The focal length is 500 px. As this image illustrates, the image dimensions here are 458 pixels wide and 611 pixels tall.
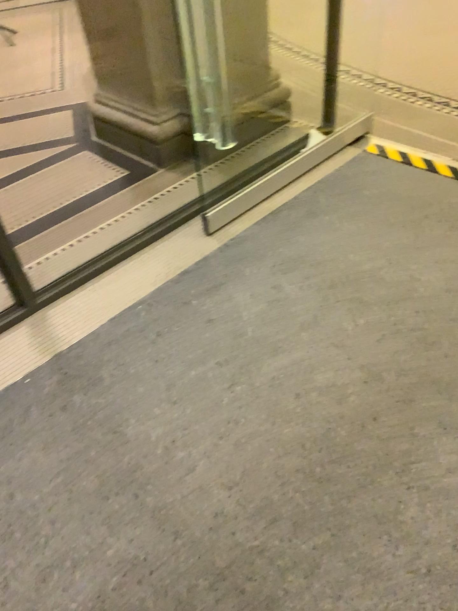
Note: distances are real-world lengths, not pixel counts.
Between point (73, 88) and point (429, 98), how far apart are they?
2.69 meters

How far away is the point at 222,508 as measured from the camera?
4.52 ft

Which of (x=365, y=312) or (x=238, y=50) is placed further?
(x=238, y=50)

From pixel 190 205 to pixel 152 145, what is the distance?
0.51 metres

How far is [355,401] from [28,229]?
5.83 feet

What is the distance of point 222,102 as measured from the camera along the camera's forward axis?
291cm

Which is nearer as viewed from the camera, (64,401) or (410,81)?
(64,401)

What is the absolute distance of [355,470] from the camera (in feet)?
4.68

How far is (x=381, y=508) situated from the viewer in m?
1.34

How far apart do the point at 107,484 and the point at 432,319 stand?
1.23 m

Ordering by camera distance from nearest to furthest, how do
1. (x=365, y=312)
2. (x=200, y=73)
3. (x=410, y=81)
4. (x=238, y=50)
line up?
(x=365, y=312) < (x=200, y=73) < (x=410, y=81) < (x=238, y=50)

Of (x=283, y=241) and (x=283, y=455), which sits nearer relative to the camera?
(x=283, y=455)

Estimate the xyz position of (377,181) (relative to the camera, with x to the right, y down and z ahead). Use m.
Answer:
(0.76, -0.60, 2.58)

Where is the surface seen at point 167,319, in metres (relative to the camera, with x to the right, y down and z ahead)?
(-0.24, 0.08, 1.95)

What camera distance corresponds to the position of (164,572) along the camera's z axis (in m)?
1.27

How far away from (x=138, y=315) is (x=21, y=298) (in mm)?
500

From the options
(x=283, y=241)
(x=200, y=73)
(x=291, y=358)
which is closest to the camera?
(x=291, y=358)

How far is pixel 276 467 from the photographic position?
1.45 meters

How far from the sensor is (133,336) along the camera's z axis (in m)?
1.90

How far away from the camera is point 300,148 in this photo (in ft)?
9.43

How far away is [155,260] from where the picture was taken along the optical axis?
2244 millimetres

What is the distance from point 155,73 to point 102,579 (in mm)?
2404

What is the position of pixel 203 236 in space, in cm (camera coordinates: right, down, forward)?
(-12, -29, 234)
